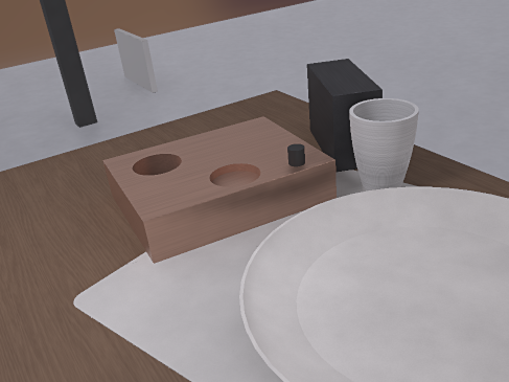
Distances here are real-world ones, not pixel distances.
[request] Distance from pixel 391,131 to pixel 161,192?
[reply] 0.21 m
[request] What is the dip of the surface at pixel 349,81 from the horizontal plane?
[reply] 0°
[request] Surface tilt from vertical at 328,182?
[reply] 0°
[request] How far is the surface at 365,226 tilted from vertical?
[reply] 69°
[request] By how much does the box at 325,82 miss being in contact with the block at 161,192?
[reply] 0.03 m
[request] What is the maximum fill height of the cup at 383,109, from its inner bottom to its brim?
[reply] 0.07 m
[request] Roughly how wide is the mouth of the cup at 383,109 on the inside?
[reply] 0.06 m
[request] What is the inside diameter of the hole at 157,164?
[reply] 0.05 m
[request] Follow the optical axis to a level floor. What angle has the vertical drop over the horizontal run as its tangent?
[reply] 28°
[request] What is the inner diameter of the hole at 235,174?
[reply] 0.05 m
